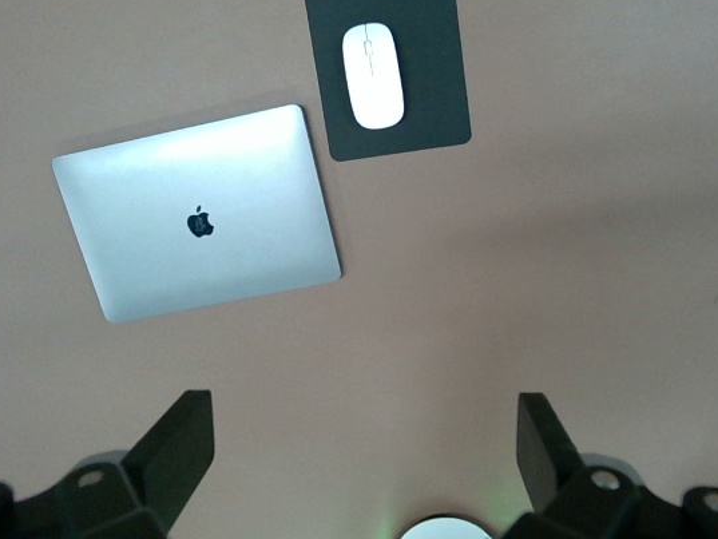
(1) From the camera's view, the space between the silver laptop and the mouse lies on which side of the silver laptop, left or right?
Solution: right
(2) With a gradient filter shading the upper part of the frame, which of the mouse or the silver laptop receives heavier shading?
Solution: the mouse
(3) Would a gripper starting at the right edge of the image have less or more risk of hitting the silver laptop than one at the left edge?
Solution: less
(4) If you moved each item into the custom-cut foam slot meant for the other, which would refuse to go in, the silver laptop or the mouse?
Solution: the silver laptop
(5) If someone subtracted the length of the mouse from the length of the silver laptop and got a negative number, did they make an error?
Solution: yes
